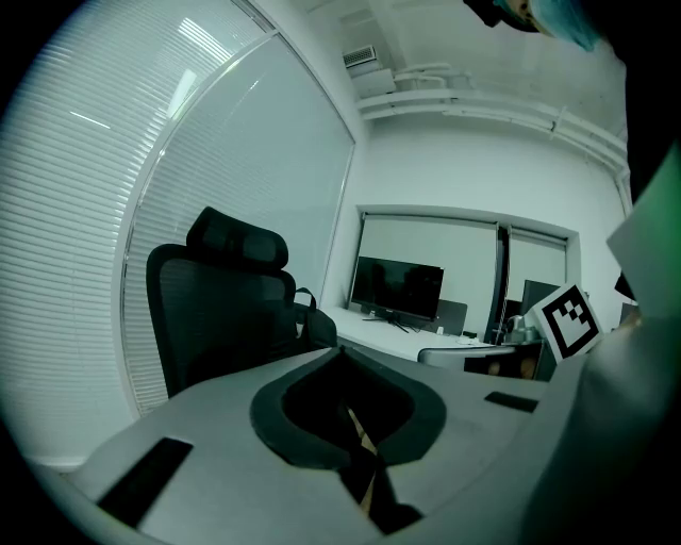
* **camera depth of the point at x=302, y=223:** 101.1 centimeters
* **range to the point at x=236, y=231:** 50.3 centimeters
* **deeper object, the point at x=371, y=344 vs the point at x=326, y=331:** the point at x=371, y=344
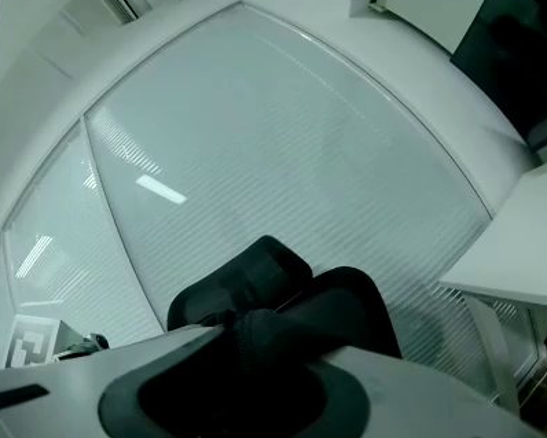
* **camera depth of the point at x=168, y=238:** 68.3 centimeters
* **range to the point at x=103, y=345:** 15.4 centimeters
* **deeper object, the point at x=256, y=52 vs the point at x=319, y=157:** the point at x=256, y=52
